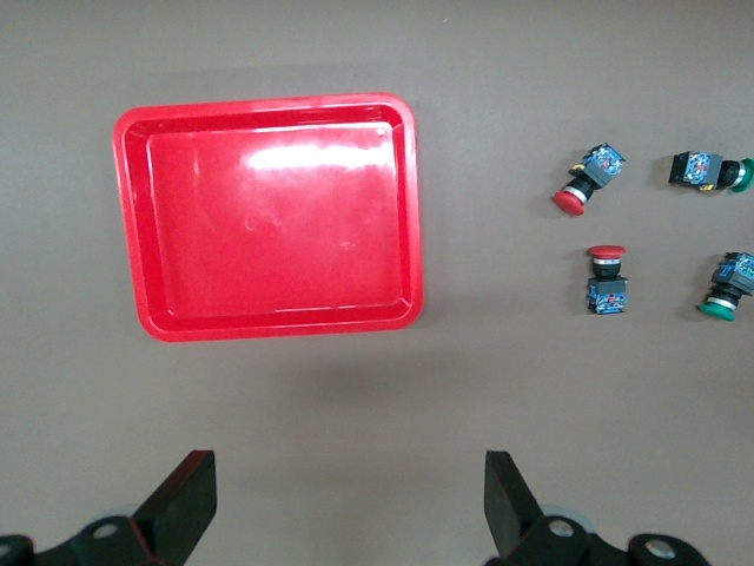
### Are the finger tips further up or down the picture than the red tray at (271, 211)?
down

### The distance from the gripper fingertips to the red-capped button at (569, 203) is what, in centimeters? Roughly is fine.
~44 cm

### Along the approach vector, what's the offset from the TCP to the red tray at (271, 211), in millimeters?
~380 mm

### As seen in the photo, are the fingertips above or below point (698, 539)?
above

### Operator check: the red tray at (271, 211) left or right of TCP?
left

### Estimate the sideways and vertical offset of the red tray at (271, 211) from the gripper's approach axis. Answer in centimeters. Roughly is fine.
left by 12 cm, up by 12 cm

